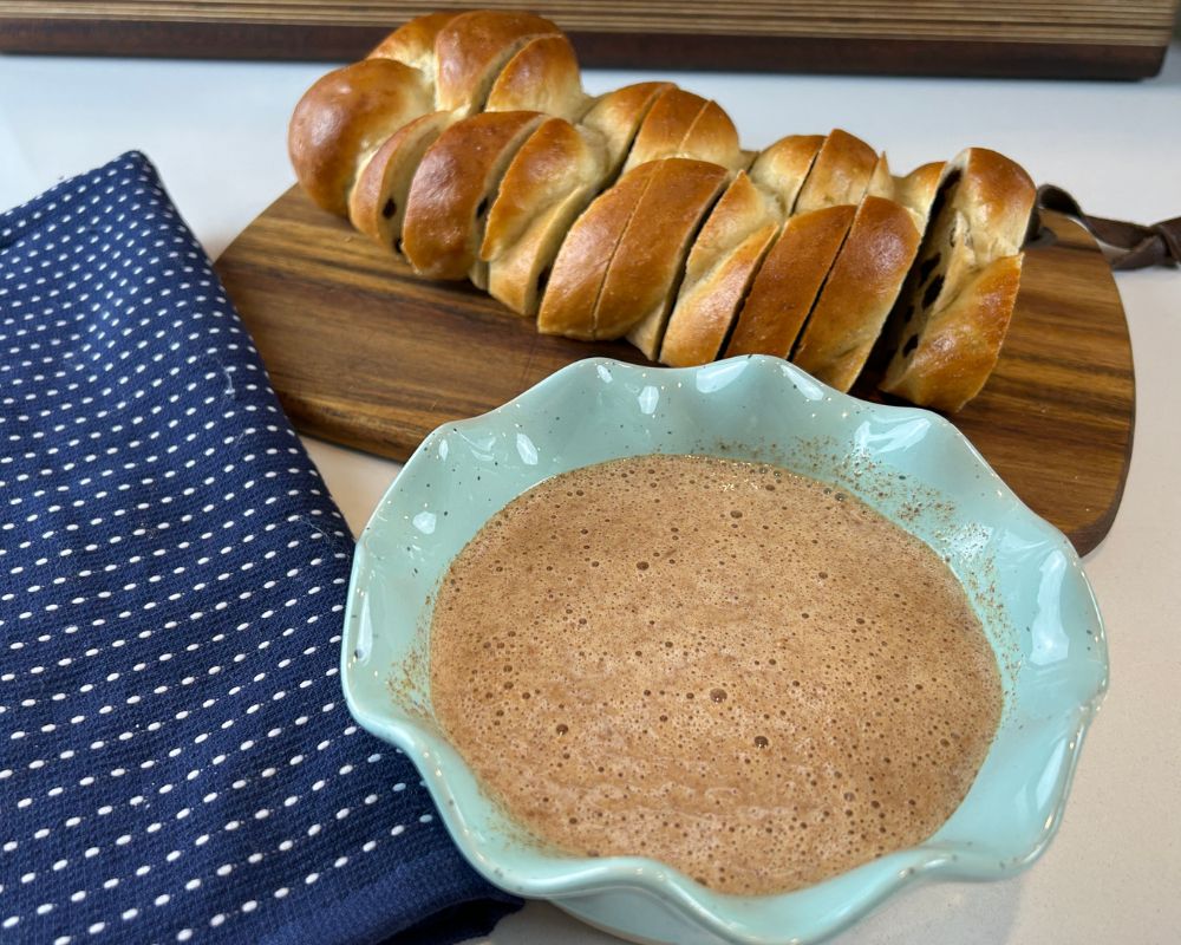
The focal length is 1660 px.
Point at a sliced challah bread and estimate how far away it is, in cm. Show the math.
Position in the image: (673, 212)
Endpoints: (295, 111), (1010, 306)
Span in the image = sqrt((1010 - 295)^2 + (306 - 111)^2) = 741 px
Real span ≈ 30.9 cm
Depth = focal length * real span / span in the image = 1660 * 30.9 / 741 = 69.2 cm
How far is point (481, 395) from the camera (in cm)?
69.5
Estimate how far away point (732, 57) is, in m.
0.940
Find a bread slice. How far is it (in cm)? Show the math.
Position in the image: (961, 282)
Endpoints: (926, 405), (999, 155)
Span in the image = sqrt((999 - 926)^2 + (405 - 155)^2) = 260 px
Real span ≈ 10.5 cm
Depth = focal length * real span / span in the image = 1660 * 10.5 / 260 = 67.0 cm
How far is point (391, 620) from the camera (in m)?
0.538
